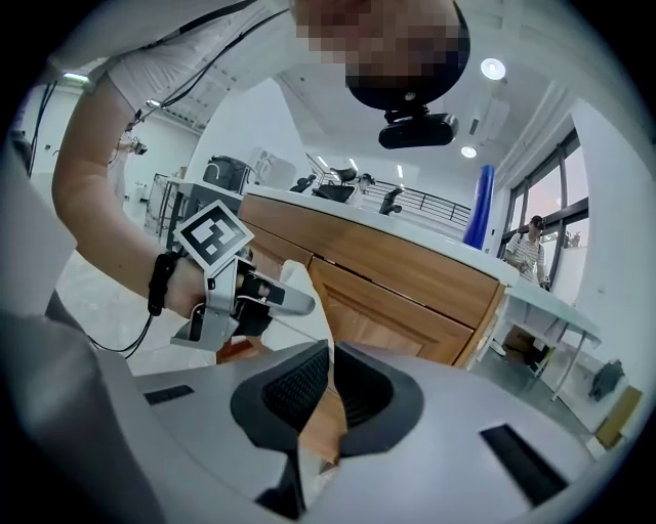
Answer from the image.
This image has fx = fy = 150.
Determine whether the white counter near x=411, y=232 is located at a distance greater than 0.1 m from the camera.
yes
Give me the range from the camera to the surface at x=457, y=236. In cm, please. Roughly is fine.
490 cm
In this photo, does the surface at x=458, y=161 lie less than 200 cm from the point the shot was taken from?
no
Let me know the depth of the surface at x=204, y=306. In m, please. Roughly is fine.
0.12 m
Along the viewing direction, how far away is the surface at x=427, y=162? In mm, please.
5005 mm
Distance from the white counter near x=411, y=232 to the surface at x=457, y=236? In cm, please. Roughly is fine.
669 cm
